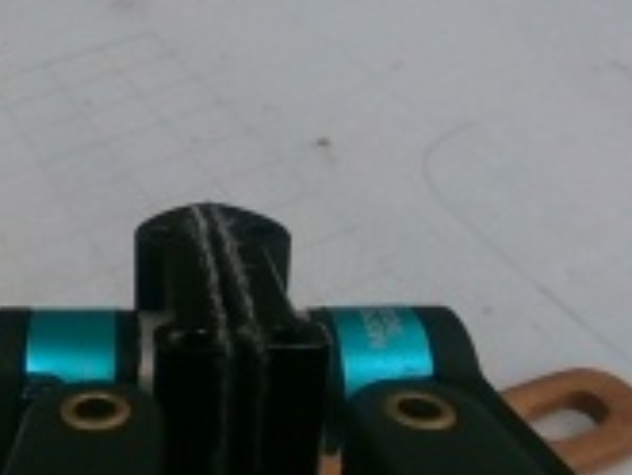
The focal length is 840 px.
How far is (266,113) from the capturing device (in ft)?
1.008

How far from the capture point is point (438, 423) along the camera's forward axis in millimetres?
67

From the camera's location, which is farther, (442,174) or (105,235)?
(442,174)

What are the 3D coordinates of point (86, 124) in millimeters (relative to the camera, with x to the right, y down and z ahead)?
(-83, -42, 296)

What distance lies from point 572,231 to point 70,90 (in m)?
0.181

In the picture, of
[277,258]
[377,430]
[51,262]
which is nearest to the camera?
[377,430]

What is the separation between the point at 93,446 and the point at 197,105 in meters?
0.259

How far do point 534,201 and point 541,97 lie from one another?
0.189 ft

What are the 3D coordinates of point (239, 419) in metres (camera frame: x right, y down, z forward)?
(-0.007, 0.016, 0.073)

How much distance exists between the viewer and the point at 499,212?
276 mm

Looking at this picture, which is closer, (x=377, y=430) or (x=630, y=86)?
(x=377, y=430)

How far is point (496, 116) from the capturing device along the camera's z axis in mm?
313

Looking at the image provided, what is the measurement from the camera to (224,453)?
7.3cm

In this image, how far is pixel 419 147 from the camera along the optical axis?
297 millimetres

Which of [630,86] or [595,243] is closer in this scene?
[595,243]

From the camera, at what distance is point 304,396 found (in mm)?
72

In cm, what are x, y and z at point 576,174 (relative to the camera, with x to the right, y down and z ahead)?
(8.0, -2.0, 29.2)

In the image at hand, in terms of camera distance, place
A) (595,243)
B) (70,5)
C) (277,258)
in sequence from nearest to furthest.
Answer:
1. (277,258)
2. (595,243)
3. (70,5)

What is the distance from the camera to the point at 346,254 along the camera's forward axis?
25.7 centimetres

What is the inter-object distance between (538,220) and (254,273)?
20.6 cm

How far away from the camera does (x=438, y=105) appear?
1.037 ft

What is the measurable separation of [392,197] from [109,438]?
223 millimetres

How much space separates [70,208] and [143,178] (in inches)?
1.08
